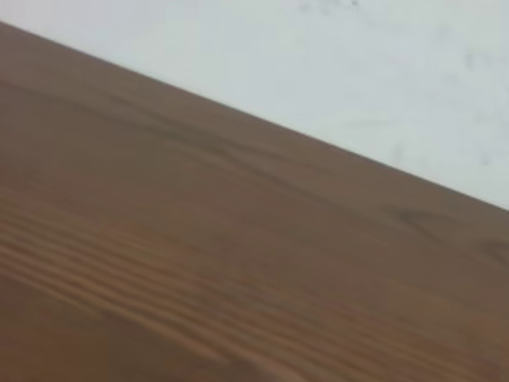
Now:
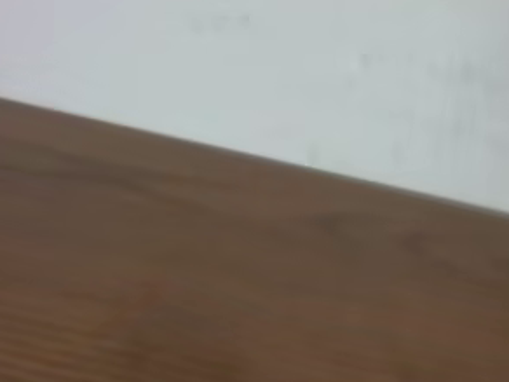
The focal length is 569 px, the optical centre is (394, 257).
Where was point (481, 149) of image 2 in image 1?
out of view
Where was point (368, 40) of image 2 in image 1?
[473, 41]
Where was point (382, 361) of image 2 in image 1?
[461, 354]
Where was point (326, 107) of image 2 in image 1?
[419, 105]
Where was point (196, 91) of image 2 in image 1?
[292, 74]
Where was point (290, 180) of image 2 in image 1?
[371, 175]
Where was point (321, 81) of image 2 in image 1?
[419, 77]
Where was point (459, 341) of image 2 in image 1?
out of view
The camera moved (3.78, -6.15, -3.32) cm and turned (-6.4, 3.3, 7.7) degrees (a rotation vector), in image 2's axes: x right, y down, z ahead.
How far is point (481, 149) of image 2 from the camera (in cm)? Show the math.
In image 1: out of view, so can't triangulate
Depth by eye ~ 61.8 cm
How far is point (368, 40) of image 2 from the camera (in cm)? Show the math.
In image 1: (473, 41)
Lens distortion: small
With the camera's turn undone = (473, 41) rotated by (6.4, -3.3, -7.7) degrees = (408, -41)
Disparity in y = -41 - 40 = -81 px
Pixels from centre = -41 - 257 = -298 px
Depth = (focal length * move down - pixels from centre * move ahead) / disparity = (569 * (-6.15) - (-298) * (-3.32)) / (-81) = (-3499.35 - 989.36) / (-81) = -4488.71 / (-81) = 55.4 cm
